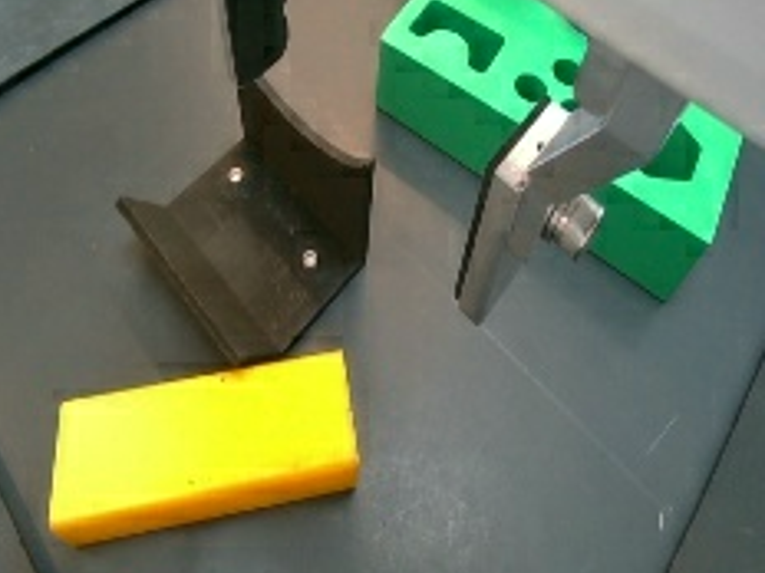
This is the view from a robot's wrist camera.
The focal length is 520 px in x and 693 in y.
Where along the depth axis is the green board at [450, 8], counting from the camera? The depth is 38.8 centimeters.
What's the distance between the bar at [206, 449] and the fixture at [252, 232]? About 12.4 centimeters apart.
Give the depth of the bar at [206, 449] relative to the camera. About 25.7 centimeters.
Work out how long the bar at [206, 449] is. That's around 15.0 centimeters.
